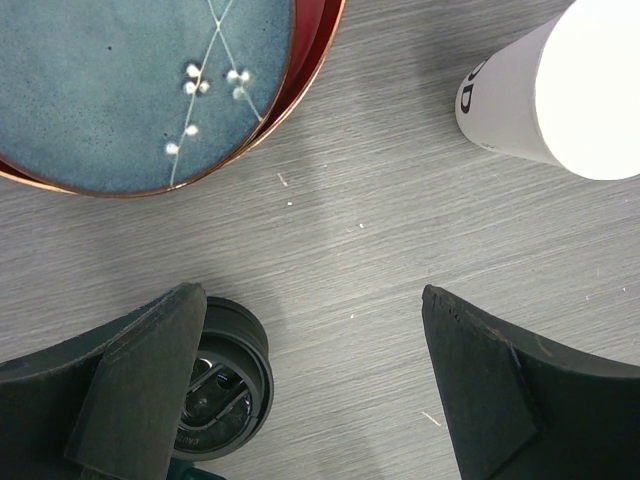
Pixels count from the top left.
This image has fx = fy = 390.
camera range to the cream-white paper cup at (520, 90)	0.19 m
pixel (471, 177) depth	0.29 m
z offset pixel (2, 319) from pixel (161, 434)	0.17 m
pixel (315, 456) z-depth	0.34 m
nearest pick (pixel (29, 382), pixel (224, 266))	pixel (29, 382)
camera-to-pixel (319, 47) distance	0.24 m
